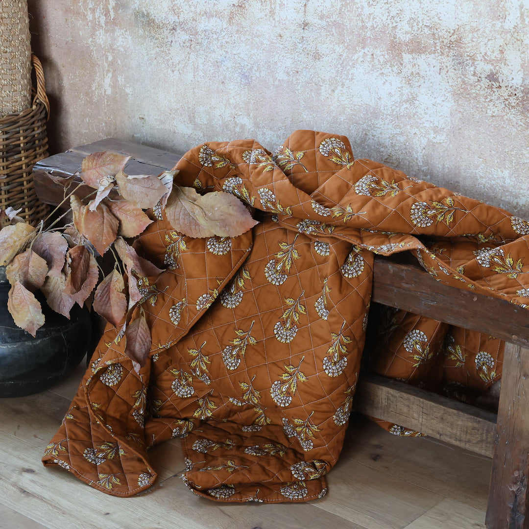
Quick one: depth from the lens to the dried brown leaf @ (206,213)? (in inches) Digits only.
90.2
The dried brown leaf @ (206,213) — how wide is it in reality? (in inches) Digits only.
3.9
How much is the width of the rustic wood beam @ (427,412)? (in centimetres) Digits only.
9.2
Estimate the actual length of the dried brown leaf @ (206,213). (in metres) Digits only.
0.206
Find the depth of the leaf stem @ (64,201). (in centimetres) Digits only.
249.7
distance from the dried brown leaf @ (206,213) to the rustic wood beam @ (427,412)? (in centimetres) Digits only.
67.5
